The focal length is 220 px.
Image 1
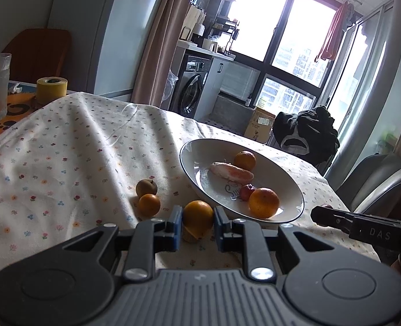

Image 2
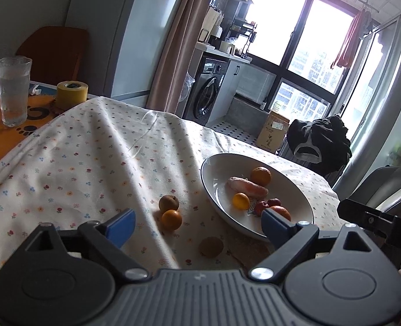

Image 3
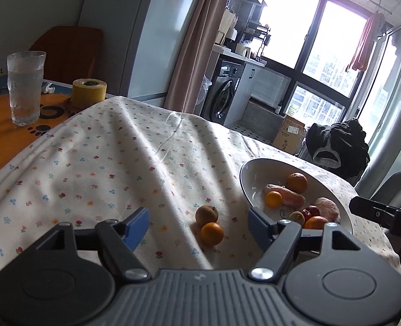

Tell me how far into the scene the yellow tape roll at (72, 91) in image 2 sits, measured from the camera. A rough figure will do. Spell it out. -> three hundred ninety-eight millimetres
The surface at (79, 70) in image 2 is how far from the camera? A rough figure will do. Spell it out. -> nine hundred four millimetres
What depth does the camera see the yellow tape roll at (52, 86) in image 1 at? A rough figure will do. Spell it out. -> three hundred sixty-eight millimetres
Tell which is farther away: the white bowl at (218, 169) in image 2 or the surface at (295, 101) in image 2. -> the surface at (295, 101) in image 2
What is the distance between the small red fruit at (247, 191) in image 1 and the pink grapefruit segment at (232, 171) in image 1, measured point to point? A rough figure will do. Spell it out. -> forty-six millimetres
